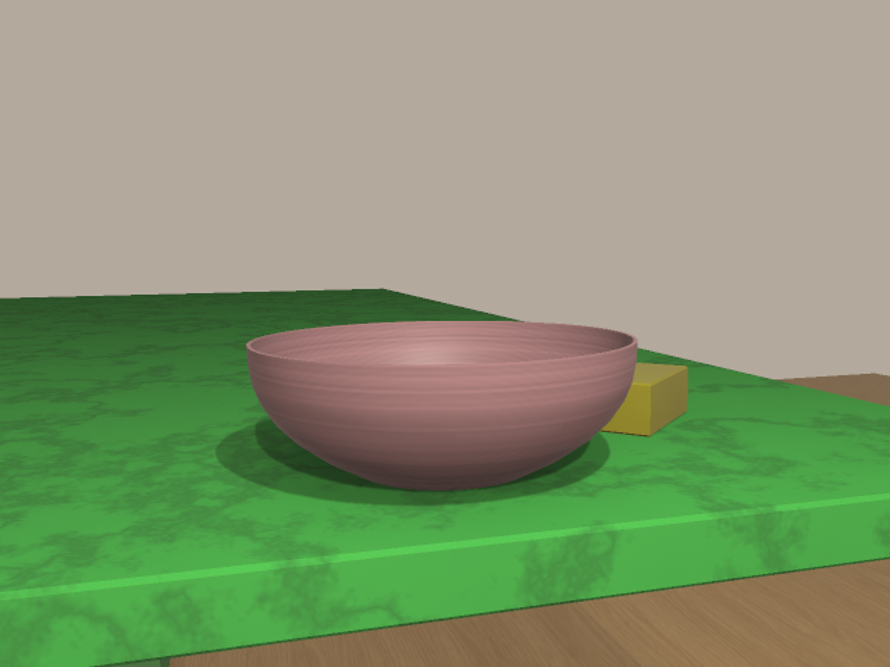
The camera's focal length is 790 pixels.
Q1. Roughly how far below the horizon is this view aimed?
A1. About 6°.

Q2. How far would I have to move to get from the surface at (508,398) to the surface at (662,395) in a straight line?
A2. About 19.1 centimetres.

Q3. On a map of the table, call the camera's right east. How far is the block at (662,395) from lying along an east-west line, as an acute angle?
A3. About 58°.

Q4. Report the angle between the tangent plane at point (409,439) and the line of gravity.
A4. About 33°.

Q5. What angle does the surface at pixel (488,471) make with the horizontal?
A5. About 36°.

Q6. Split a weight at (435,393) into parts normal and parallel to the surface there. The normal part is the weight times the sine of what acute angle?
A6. About 9°.

